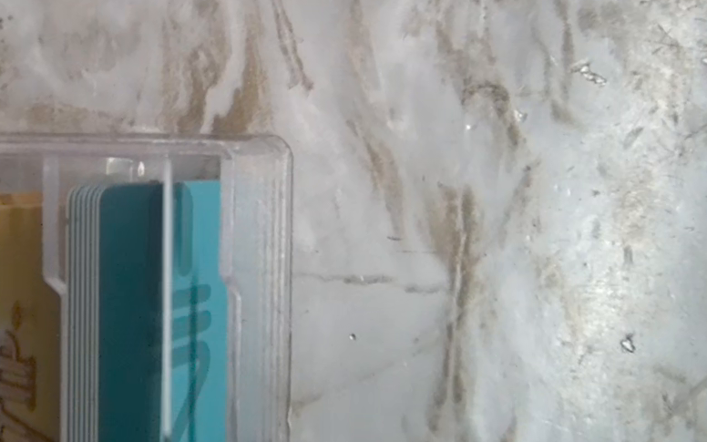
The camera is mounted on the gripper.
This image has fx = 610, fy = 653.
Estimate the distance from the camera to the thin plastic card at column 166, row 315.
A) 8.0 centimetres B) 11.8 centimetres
B) 11.8 centimetres
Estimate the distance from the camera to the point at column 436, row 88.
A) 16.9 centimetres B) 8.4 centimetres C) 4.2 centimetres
A) 16.9 centimetres
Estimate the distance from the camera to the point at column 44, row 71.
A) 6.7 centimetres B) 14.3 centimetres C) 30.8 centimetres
B) 14.3 centimetres
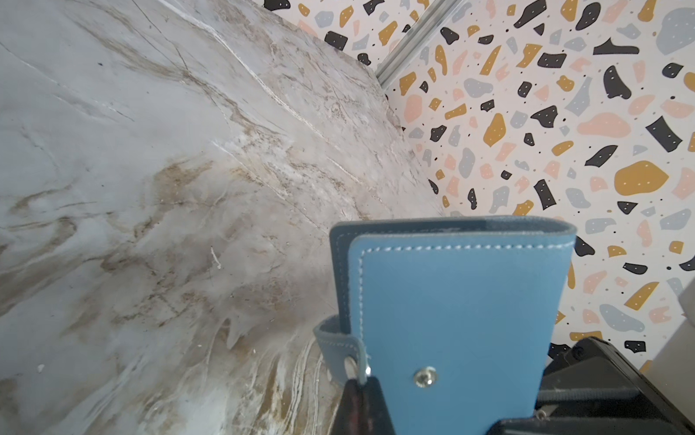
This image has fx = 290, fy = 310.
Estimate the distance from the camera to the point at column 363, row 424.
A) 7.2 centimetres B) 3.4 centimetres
A) 7.2 centimetres
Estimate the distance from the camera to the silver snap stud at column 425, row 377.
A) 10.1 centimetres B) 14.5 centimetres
A) 10.1 centimetres
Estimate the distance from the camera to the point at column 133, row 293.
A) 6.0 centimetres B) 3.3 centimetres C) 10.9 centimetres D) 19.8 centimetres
D) 19.8 centimetres
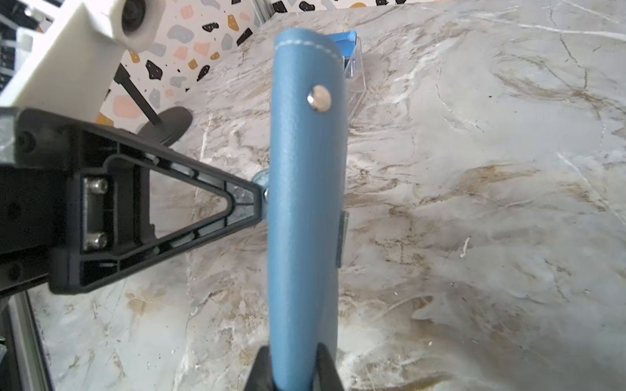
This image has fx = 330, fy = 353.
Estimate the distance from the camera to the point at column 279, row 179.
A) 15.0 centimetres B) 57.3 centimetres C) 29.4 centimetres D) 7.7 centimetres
D) 7.7 centimetres
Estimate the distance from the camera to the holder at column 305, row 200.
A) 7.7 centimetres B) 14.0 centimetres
A) 7.7 centimetres
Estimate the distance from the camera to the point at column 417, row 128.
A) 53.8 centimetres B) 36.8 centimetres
B) 36.8 centimetres
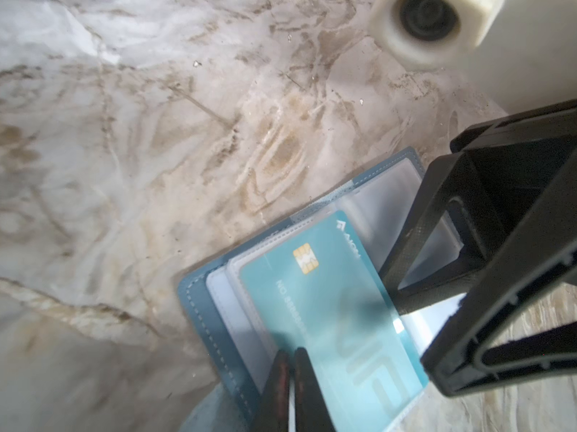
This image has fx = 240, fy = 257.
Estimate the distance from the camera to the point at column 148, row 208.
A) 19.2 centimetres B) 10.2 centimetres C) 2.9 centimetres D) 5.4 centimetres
B) 10.2 centimetres
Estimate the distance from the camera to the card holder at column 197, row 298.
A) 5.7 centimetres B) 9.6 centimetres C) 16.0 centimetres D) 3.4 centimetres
B) 9.6 centimetres
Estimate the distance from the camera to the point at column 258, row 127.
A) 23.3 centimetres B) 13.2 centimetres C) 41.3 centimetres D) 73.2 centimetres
B) 13.2 centimetres
